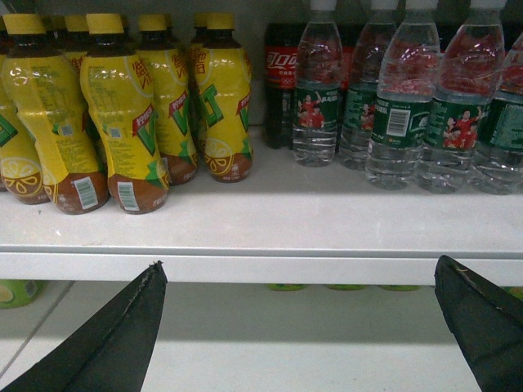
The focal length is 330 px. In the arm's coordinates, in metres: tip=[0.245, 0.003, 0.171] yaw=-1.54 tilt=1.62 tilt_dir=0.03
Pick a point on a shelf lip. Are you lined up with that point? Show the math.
Shelf lip: pixel (261, 266)
Spot straight below the gripper: below the picture
Error right in the picture: about -0.015 m
Error up in the picture: about 0.185 m
Picture right, in the arm's axes = (cos(yaw), sin(yaw)) = (cos(-1.54), sin(-1.54)) = (0.031, -1.000)
Picture up, in the arm's axes = (-sin(yaw), cos(yaw)) = (1.000, 0.031)
Move = error right * picture right + error up * picture up = -0.015 * (0.031, -1.000) + 0.185 * (1.000, 0.031) = (0.185, 0.021) m
Goal = tip + move = (0.245, 0.003) + (0.185, 0.021) = (0.430, 0.024) m
Length of the move = sqrt(0.185^2 + 0.021^2) = 0.186 m
Lined up (within 0.02 m)? 0.186 >= 0.02, so no
